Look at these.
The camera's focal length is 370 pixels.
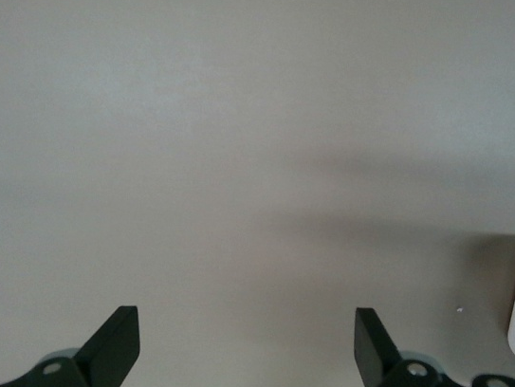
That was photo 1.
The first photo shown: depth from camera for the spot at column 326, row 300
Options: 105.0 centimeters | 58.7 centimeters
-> 58.7 centimeters
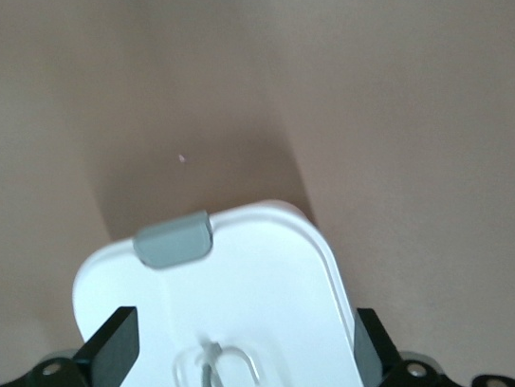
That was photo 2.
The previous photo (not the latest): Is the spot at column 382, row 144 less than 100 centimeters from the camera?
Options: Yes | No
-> Yes
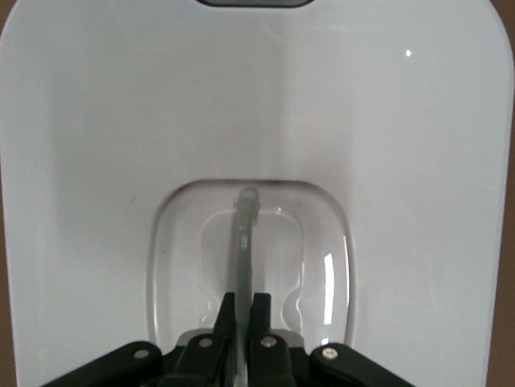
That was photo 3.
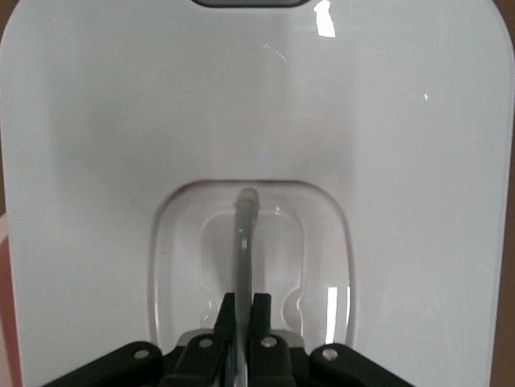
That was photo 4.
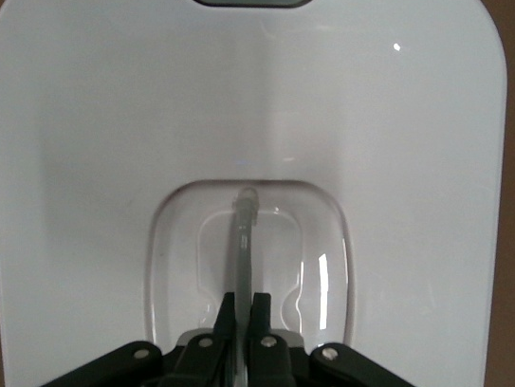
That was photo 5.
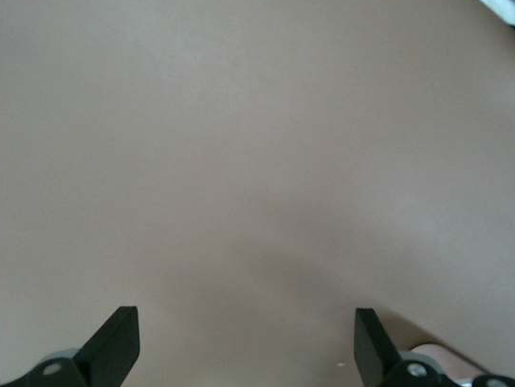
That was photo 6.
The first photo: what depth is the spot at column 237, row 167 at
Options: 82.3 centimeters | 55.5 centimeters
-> 55.5 centimeters
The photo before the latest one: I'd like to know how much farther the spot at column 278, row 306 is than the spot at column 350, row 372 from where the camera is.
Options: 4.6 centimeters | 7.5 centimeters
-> 7.5 centimeters
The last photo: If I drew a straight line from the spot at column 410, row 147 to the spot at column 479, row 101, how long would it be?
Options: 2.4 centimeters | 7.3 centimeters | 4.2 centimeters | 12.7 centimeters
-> 12.7 centimeters
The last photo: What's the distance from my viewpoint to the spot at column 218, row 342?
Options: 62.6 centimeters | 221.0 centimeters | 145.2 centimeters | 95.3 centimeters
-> 62.6 centimeters
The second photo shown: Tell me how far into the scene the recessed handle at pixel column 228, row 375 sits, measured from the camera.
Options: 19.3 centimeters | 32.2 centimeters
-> 32.2 centimeters
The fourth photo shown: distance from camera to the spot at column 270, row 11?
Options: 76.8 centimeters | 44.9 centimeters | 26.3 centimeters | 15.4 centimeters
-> 15.4 centimeters
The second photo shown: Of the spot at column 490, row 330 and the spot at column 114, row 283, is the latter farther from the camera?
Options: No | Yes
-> No
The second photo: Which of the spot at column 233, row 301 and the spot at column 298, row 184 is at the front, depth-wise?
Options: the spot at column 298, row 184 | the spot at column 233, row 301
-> the spot at column 233, row 301
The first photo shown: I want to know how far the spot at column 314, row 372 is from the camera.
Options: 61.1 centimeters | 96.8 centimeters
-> 61.1 centimeters
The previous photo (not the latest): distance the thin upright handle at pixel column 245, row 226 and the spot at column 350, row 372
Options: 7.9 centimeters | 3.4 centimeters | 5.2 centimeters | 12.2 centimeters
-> 7.9 centimeters
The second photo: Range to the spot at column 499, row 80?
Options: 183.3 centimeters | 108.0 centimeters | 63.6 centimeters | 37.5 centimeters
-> 37.5 centimeters
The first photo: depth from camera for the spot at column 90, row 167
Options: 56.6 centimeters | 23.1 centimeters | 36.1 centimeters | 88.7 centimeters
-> 56.6 centimeters
